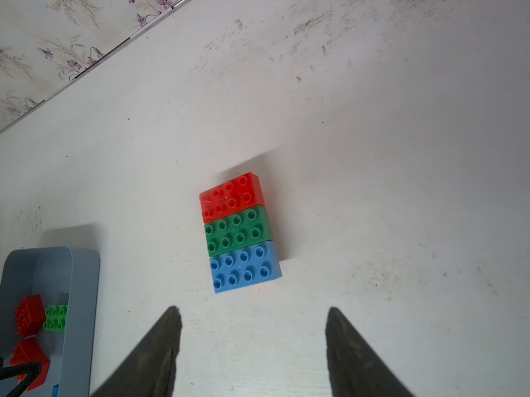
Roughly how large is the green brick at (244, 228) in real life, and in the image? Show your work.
Actual span ≈ 6.6 cm
Edge pixels: (206, 239), (269, 221)
Apparent span = √((269 - 206)² + (239 - 221)²) = 66 px
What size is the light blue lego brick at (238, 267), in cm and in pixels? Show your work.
Actual span ≈ 6.6 cm
Edge pixels: (212, 274), (277, 258)
Apparent span = √((277 - 212)² + (274 - 258)²) = 67 px
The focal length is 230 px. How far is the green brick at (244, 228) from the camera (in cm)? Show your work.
Distance = focal length × actual span / apparent span = 230 × 6.6 / 66 = 23.0 cm
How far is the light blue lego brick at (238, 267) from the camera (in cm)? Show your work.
Distance = focal length × actual span / apparent span = 230 × 6.6 / 67 = 22.7 cm
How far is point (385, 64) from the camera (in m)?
0.238
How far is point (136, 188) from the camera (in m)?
0.349
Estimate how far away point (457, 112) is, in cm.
20.5
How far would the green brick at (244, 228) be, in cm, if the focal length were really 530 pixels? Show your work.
Distance = focal length × actual span / apparent span = 530 × 6.6 / 66 = 53.0 cm
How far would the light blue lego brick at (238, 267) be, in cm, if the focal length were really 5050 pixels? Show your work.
Distance = focal length × actual span / apparent span = 5050 × 6.6 / 67 = 497.5 cm
